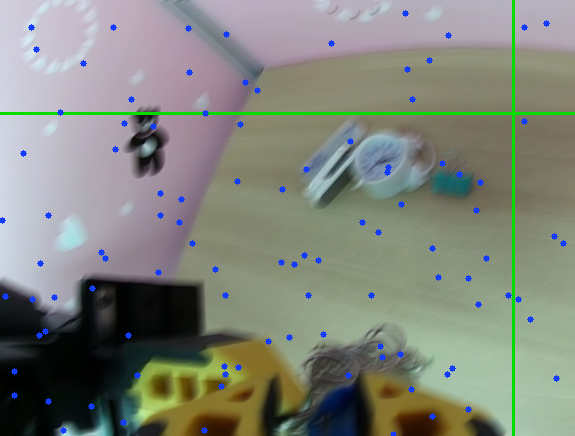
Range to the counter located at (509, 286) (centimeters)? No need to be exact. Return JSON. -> {"result_cm": 35}
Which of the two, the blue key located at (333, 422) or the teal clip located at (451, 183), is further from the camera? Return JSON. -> {"result": "teal clip"}
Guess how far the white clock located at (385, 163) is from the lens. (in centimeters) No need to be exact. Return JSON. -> {"result_cm": 49}
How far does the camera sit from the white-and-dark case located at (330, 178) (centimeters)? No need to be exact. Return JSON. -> {"result_cm": 54}
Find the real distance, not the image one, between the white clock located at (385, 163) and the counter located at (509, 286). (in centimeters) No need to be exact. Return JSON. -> {"result_cm": 24}
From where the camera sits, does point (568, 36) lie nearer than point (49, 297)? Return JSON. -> {"result": true}
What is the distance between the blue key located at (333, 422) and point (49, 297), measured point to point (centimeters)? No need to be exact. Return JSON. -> {"result_cm": 73}
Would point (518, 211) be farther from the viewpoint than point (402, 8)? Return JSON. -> {"result": false}
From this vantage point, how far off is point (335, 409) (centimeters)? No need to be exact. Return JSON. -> {"result_cm": 10}
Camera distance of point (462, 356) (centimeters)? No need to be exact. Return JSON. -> {"result_cm": 35}
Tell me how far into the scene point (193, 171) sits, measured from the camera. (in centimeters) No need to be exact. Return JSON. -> {"result_cm": 82}
